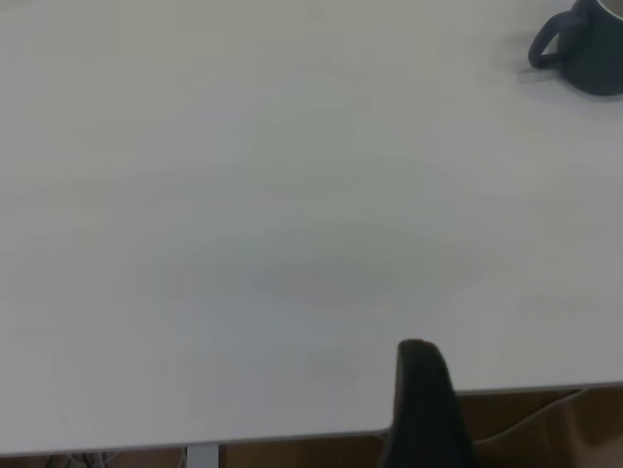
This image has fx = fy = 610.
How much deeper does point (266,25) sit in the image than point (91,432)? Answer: roughly 6.2 inches
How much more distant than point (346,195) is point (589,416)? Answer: roughly 25.2 inches
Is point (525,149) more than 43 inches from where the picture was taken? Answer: nope
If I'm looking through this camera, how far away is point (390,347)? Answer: roughly 18.6 inches
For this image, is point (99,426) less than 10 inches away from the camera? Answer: nope
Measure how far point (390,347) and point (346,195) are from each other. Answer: roughly 5.4 inches
